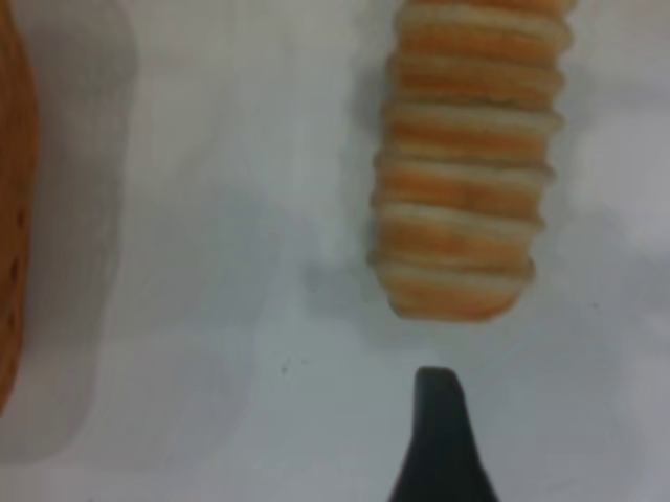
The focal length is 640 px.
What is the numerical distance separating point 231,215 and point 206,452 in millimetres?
101

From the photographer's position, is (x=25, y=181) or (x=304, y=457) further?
(x=304, y=457)

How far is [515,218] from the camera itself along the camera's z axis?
0.705ft

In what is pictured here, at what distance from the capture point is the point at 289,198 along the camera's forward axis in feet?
0.836

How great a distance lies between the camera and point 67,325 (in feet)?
0.864

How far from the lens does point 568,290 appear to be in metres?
0.258

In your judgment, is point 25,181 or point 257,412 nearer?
point 25,181

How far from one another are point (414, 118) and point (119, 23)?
0.398ft

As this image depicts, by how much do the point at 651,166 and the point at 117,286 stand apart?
0.217 meters

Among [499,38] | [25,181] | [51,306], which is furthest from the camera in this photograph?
[51,306]

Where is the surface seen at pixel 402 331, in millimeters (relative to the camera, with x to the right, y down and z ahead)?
(30, 31, 262)

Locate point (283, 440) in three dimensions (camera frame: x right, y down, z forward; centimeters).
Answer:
(-1.9, 7.8, 27.0)

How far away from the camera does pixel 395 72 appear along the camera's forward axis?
219mm

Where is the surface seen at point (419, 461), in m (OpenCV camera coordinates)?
(0.013, 0.030, 0.092)

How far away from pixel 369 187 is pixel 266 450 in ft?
0.390

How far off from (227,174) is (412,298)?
8.9 centimetres

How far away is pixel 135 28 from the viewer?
0.247m

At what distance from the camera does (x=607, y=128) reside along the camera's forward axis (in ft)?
0.818

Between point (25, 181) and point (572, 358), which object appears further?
point (572, 358)

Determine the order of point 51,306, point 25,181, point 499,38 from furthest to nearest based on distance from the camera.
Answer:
1. point 51,306
2. point 25,181
3. point 499,38

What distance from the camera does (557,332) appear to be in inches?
10.27

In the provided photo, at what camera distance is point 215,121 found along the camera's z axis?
0.824 ft

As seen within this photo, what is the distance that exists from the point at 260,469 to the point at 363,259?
10.0 centimetres
